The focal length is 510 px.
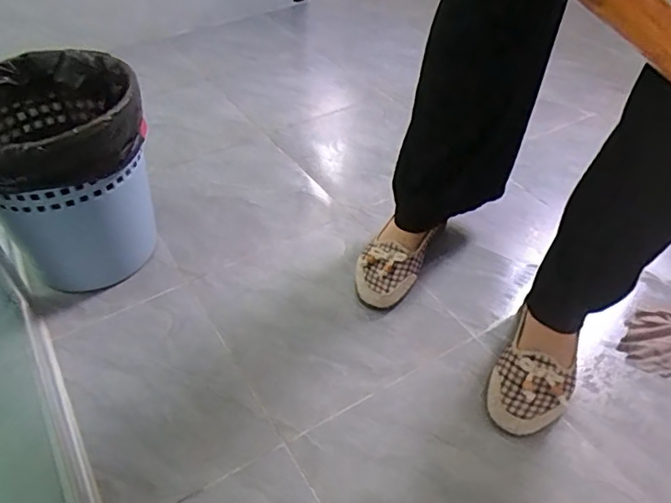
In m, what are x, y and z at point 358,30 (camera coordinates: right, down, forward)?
(0.062, -0.654, 1.574)

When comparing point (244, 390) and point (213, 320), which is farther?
point (213, 320)

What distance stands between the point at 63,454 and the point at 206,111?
2.790ft

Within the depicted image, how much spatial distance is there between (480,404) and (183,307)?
1.410 feet

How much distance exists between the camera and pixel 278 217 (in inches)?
35.73

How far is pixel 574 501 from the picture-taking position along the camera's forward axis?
22.08 inches

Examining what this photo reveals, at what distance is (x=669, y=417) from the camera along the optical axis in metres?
0.652

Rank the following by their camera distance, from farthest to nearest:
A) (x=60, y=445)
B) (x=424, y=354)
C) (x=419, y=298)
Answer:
(x=419, y=298)
(x=424, y=354)
(x=60, y=445)

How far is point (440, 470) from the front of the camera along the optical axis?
57.8 centimetres

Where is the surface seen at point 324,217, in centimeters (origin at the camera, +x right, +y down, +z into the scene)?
(-2.3, -5.9, 91.0)

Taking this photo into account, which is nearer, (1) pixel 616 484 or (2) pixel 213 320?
(1) pixel 616 484

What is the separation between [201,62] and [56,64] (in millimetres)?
770

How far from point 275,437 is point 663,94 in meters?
0.643

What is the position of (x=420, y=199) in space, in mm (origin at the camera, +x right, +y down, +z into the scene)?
(121, -74, 762)

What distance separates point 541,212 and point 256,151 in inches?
21.74

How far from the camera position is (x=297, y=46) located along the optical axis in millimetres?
1590

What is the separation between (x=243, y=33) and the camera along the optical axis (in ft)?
5.049

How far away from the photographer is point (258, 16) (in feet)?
5.167

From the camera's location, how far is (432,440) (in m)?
0.603

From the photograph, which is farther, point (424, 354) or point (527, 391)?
point (424, 354)

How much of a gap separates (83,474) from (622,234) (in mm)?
733

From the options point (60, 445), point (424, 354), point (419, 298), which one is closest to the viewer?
point (60, 445)

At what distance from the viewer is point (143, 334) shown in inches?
27.52
